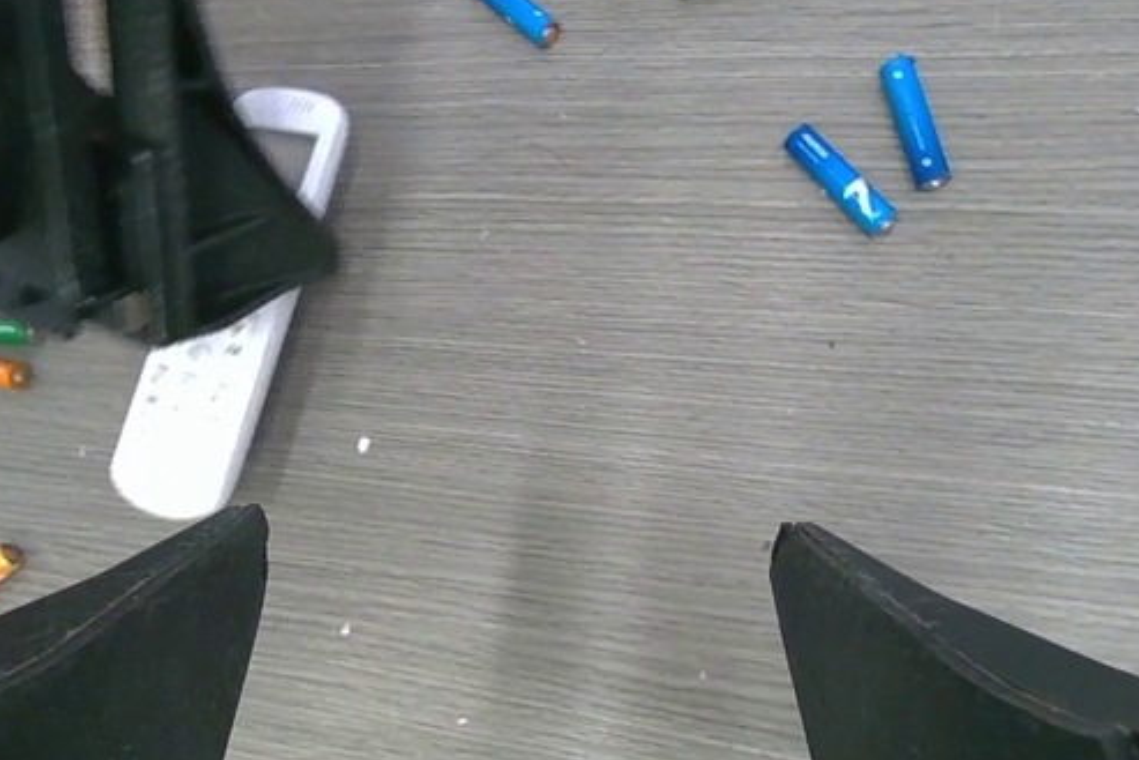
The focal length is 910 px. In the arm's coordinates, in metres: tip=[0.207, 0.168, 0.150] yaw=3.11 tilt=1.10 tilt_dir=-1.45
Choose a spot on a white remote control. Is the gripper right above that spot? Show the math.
White remote control: pixel (188, 430)
Spot straight below the gripper: (644, 578)
Gap right in the picture ≈ -0.139 m
Gap up in the picture ≈ 0.045 m
Picture right, in the arm's axes = (cos(yaw), sin(yaw)) = (cos(3.11), sin(3.11)) = (-1.000, 0.032)
Picture up, in the arm's axes = (-sin(yaw), cos(yaw)) = (-0.032, -1.000)
Move = gap right * picture right + gap up * picture up = -0.139 * (-1.000, 0.032) + 0.045 * (-0.032, -1.000) = (0.138, -0.049) m
Target = tip + move = (0.207, 0.168) + (0.138, -0.049) = (0.345, 0.119) m
Length of the move = sqrt(0.138^2 + (-0.049)^2) = 0.146 m
Lined up (within 0.02 m)? 0.146 >= 0.02, so no
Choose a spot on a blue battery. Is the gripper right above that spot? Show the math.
Blue battery: pixel (507, 1)
Spot straight below the gripper: (644, 578)
Gap right in the picture ≈ -0.043 m
Gap up in the picture ≈ 0.200 m
Picture right, in the arm's axes = (cos(yaw), sin(yaw)) = (cos(3.11), sin(3.11)) = (-1.000, 0.032)
Picture up, in the arm's axes = (-sin(yaw), cos(yaw)) = (-0.032, -1.000)
Move = gap right * picture right + gap up * picture up = -0.043 * (-1.000, 0.032) + 0.200 * (-0.032, -1.000) = (0.037, -0.201) m
Target = tip + move = (0.207, 0.168) + (0.037, -0.201) = (0.244, -0.033) m
Length of the move = sqrt(0.037^2 + (-0.201)^2) = 0.204 m
Lined up (within 0.02 m)? 0.204 >= 0.02, so no
